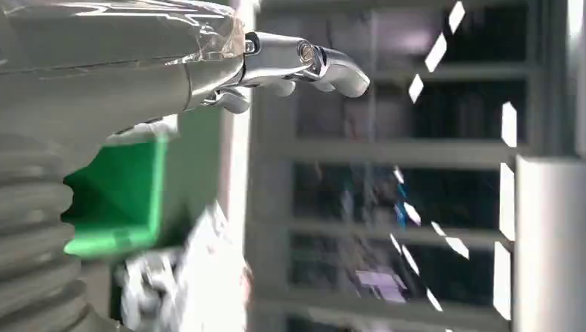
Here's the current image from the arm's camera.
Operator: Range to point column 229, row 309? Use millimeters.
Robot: About 574 mm.
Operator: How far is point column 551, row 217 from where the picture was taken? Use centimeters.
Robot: About 141.8 cm.
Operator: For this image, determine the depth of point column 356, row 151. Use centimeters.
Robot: About 218.8 cm.
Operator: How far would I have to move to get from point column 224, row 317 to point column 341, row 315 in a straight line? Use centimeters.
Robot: About 180.3 cm.
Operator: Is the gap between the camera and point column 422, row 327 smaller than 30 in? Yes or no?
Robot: No.
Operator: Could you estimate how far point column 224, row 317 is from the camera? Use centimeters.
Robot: About 56.0 cm.
